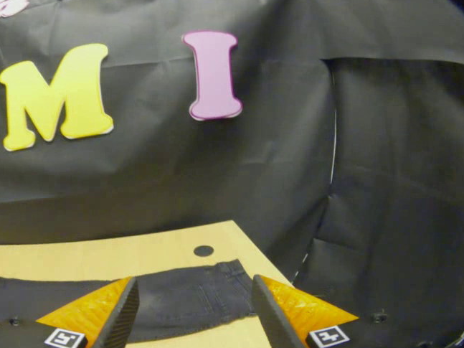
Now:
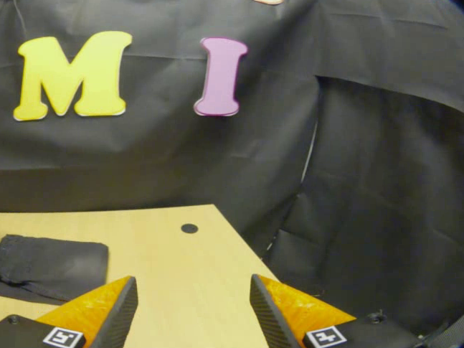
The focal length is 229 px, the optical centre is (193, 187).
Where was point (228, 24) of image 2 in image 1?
[209, 18]
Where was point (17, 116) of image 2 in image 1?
[8, 146]
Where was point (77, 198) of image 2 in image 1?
[81, 227]
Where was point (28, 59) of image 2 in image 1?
[9, 87]
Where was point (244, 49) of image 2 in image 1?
[232, 40]
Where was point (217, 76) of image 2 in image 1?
[209, 74]
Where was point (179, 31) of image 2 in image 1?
[158, 34]
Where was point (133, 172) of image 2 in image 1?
[136, 193]
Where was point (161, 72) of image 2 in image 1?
[146, 79]
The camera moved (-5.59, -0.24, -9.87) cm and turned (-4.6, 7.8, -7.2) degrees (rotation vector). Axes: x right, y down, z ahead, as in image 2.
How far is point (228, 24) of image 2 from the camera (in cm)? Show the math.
Same point in image 1: (209, 18)
Lens distortion: too large to triangulate
Depth by eye ≈ 56.2 cm
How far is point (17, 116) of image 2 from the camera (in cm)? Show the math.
Same point in image 1: (8, 146)
Lens distortion: too large to triangulate
Depth by eye ≈ 50.0 cm
